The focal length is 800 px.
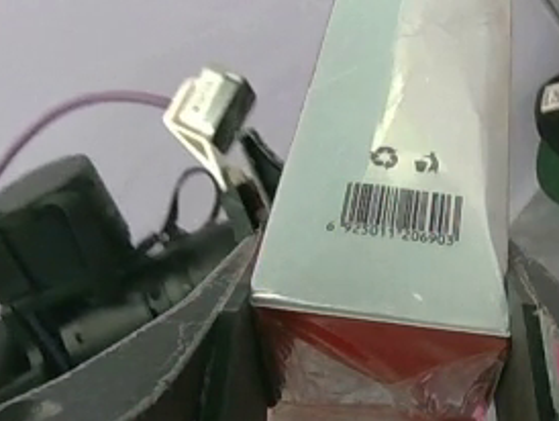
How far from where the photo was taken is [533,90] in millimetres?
961

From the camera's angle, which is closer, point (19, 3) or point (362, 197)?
point (362, 197)

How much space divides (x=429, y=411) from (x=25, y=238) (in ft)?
1.024

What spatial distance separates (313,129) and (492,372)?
5.0 centimetres

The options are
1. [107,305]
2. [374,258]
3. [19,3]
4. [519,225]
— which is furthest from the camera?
[519,225]

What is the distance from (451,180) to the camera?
13.0 centimetres

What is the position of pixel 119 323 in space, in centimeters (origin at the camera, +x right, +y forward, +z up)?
(-8.0, 42.8, -5.7)

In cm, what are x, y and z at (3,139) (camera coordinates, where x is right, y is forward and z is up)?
(-24.7, 75.8, 6.5)

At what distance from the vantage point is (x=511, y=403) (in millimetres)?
127

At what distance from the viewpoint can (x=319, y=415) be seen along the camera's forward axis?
14.1 cm

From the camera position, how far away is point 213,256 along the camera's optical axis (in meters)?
0.438

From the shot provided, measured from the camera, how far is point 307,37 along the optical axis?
0.842 meters

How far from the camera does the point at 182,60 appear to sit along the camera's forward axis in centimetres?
80.0

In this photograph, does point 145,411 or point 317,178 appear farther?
point 317,178

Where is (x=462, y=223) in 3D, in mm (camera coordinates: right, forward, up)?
(29, 125, -2)

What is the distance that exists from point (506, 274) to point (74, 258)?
1.067ft

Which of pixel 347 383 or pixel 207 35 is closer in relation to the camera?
pixel 347 383

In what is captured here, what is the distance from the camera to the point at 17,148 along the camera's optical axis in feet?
2.470

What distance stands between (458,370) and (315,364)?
0.074 ft

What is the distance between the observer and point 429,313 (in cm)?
11.6

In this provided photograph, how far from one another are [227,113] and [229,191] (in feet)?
0.150

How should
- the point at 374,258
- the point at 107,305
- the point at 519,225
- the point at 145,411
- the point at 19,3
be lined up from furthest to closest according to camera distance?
the point at 519,225
the point at 19,3
the point at 107,305
the point at 374,258
the point at 145,411

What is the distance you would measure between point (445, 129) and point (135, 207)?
2.279ft
